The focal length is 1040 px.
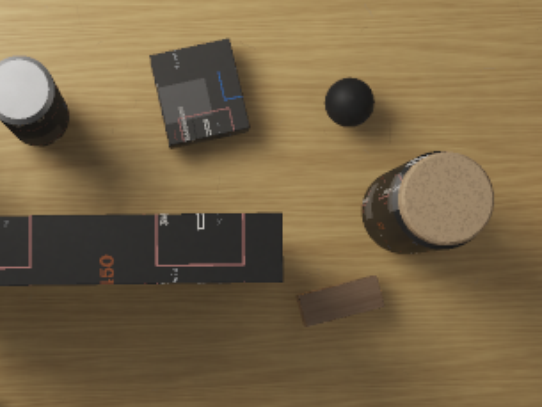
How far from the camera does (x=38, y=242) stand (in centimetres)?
71.6

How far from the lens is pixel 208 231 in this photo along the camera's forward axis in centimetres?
72.9

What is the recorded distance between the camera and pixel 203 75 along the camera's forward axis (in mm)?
899

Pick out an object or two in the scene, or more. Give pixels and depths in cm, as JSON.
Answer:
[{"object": "can", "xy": [27, 100], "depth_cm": 77.6}, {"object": "box", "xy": [199, 93], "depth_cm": 89.7}]

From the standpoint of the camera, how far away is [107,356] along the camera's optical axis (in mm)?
899

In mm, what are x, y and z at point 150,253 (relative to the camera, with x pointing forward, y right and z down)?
(724, -85, 35)

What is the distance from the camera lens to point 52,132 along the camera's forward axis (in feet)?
2.817

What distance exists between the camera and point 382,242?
0.898 metres

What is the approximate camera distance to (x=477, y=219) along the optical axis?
0.789 m

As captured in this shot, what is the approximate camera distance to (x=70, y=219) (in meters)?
0.720
